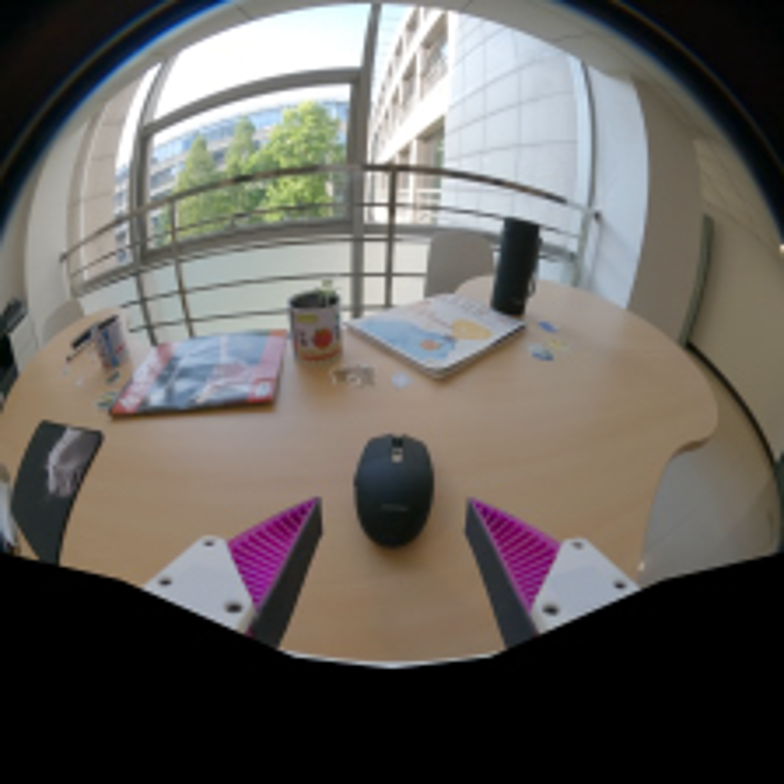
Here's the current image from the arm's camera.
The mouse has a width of 6 cm.
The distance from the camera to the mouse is 22 cm.
